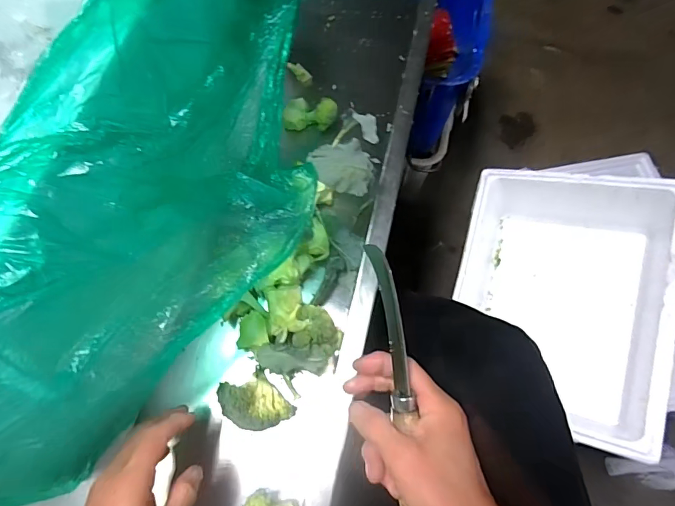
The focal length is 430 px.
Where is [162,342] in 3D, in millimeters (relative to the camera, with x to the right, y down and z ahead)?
(-133, 68, 318)

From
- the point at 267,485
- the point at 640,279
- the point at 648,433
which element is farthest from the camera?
the point at 640,279

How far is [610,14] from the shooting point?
1.64 m

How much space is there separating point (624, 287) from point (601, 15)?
1126mm

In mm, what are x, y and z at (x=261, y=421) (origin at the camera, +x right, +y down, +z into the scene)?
(-75, 164, 411)

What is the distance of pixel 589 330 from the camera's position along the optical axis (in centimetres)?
112.2

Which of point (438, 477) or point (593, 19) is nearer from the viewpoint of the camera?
point (438, 477)

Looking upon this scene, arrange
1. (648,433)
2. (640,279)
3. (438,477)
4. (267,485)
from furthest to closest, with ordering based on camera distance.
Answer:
(640,279)
(648,433)
(267,485)
(438,477)

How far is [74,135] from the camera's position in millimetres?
244

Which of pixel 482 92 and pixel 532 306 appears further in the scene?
pixel 482 92

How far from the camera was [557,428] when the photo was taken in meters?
0.36

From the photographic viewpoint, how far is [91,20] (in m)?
0.26

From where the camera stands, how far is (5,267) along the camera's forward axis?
0.22 metres

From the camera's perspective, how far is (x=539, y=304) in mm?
1179

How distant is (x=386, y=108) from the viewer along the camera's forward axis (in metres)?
0.57

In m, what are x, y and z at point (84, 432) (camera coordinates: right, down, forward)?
(-0.191, 0.136, 0.316)

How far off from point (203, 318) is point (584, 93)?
1.71 metres

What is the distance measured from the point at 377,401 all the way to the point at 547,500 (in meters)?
0.14

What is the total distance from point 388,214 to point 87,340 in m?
0.32

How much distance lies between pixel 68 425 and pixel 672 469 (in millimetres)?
1353

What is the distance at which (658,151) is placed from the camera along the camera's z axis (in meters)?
1.52

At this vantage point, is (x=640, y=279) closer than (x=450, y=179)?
Yes

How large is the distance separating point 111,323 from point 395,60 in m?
0.51
